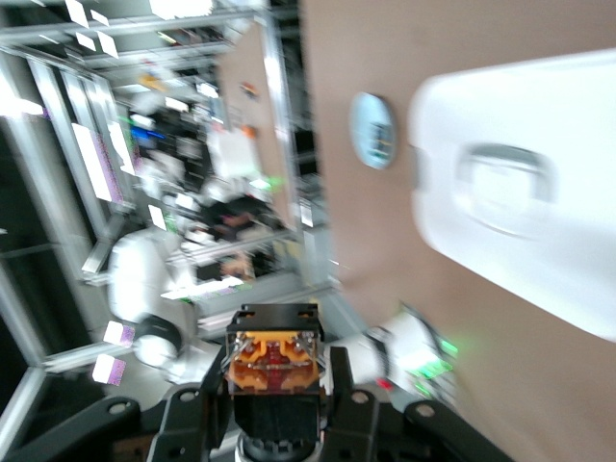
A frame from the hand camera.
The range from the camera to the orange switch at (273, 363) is 13.2 centimetres.
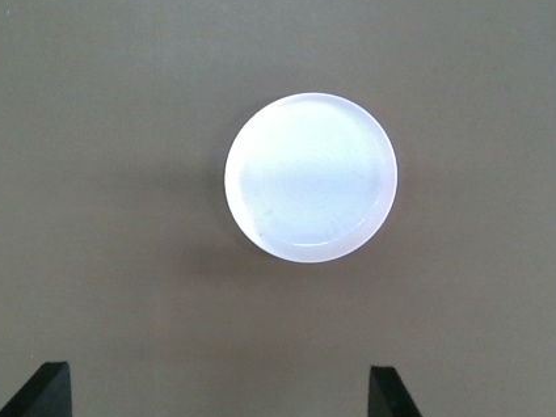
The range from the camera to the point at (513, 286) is 60.5 centimetres.
